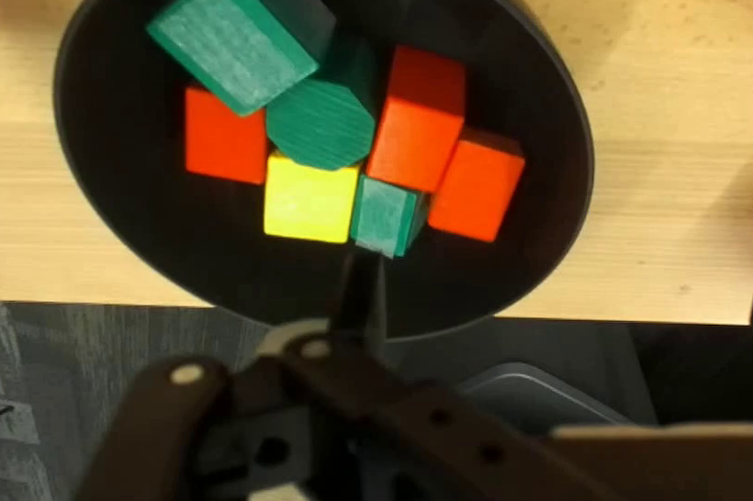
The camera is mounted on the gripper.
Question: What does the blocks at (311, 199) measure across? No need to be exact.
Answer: Approximately 3 centimetres.

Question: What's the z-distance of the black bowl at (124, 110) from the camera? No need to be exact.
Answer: Approximately 23 centimetres.

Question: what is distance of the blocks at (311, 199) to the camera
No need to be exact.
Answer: Approximately 26 centimetres.

